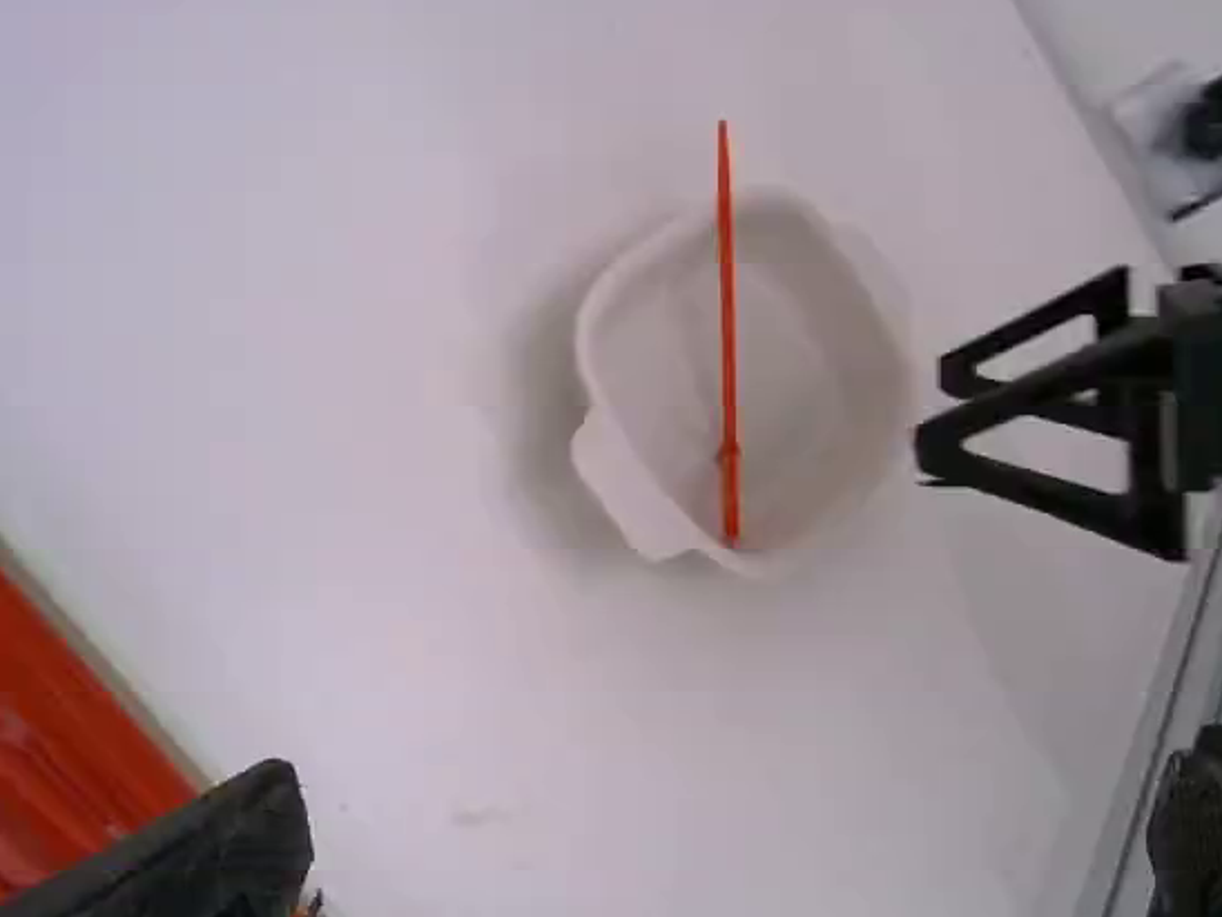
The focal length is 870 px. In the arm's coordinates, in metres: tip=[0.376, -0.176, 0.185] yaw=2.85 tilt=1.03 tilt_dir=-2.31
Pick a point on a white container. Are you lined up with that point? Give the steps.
White container: pixel (821, 355)
Spot straight below the gripper: (305, 847)
Gap right in the image: about 0.210 m
Gap up in the image: about 0.245 m
Image right, in the arm's axes = (cos(yaw), sin(yaw)) = (cos(2.85), sin(2.85)) = (-0.958, 0.287)
Image up, in the arm's axes = (-sin(yaw), cos(yaw)) = (-0.287, -0.958)
Move = gap right * image right + gap up * image up = 0.210 * (-0.958, 0.287) + 0.245 * (-0.287, -0.958) = (-0.271, -0.174) m
New position = tip + move = (0.376, -0.176) + (-0.271, -0.174) = (0.105, -0.350) m
Length of the move = sqrt((-0.271)^2 + (-0.174)^2) = 0.322 m
Lined up (within 0.02 m)? 0.322 >= 0.02, so no
